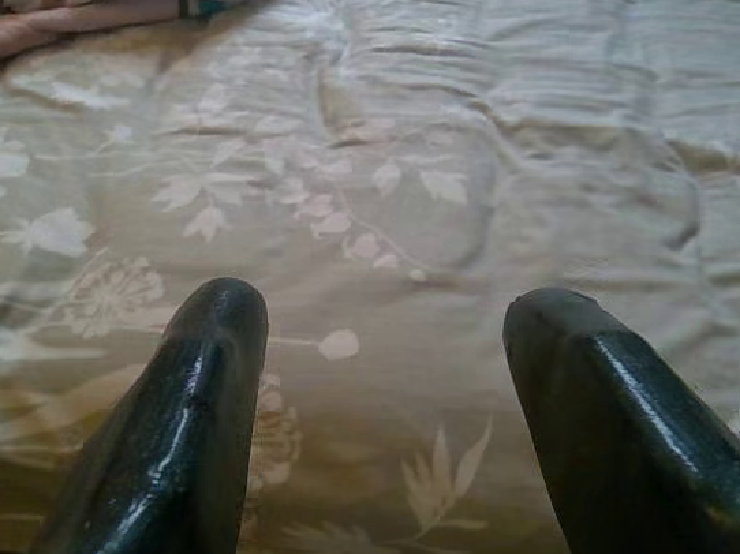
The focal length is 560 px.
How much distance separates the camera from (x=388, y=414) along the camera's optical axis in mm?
315

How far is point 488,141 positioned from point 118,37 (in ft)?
1.182

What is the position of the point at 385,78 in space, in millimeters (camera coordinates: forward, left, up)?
(499, -13, 178)

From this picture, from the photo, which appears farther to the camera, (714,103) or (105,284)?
(714,103)

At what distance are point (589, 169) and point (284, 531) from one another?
34.2 cm

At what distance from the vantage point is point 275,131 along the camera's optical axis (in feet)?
1.472

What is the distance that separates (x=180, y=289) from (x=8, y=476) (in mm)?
162

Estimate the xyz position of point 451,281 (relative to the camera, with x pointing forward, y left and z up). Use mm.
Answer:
(363, -52, -3)

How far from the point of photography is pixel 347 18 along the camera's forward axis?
56.0cm

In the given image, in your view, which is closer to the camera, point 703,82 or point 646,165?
point 646,165

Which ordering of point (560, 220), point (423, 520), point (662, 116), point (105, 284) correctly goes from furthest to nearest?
point (662, 116) → point (560, 220) → point (105, 284) → point (423, 520)

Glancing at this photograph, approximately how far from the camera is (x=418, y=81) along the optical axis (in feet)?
1.630

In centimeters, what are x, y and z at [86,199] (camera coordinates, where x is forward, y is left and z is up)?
(39.6, 20.7, 5.6)

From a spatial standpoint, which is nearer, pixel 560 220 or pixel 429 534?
pixel 429 534

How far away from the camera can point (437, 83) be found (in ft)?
1.624

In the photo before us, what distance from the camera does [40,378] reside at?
324mm

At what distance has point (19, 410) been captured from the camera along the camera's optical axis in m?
0.321

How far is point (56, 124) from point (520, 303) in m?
0.460

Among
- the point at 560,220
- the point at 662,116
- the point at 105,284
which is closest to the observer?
the point at 105,284

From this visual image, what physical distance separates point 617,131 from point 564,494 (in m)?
0.443

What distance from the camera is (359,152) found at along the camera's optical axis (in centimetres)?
43.7

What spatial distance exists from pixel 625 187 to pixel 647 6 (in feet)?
0.966

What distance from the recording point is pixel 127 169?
41.6 cm
